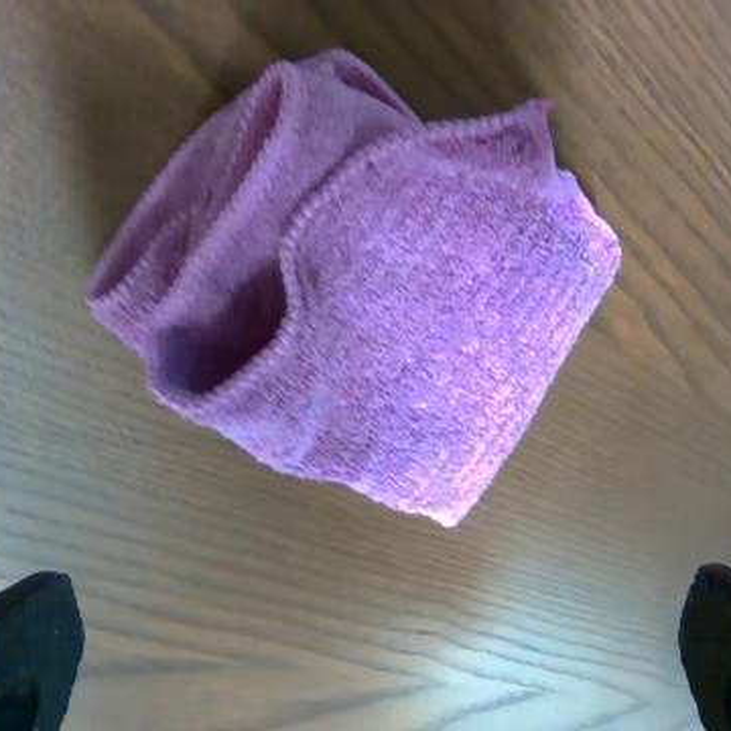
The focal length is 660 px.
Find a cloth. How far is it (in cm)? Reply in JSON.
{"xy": [356, 273], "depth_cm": 16.9}
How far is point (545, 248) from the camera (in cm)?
20.0
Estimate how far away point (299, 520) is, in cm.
24.9
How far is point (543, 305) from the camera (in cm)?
20.9
